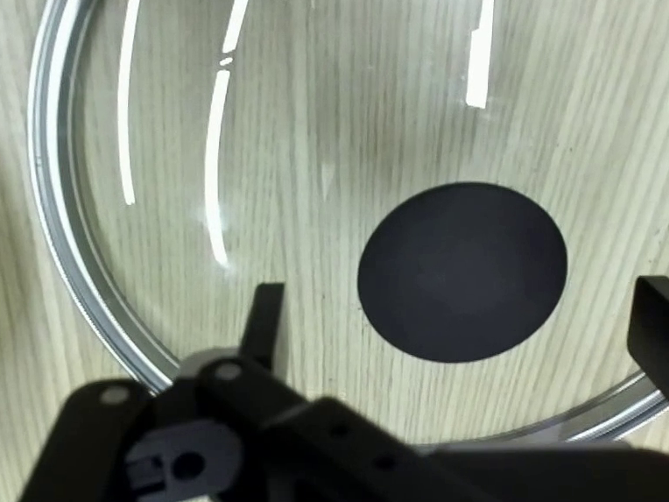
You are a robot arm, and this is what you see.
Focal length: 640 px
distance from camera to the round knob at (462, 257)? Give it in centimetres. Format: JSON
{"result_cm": 17.3}

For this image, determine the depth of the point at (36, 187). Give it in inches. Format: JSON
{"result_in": 9.0}

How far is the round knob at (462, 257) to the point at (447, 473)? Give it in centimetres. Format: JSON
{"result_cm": 9.8}

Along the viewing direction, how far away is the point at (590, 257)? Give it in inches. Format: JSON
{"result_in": 9.8}

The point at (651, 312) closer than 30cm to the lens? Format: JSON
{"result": true}

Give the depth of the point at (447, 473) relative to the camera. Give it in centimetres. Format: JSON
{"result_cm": 8.0}

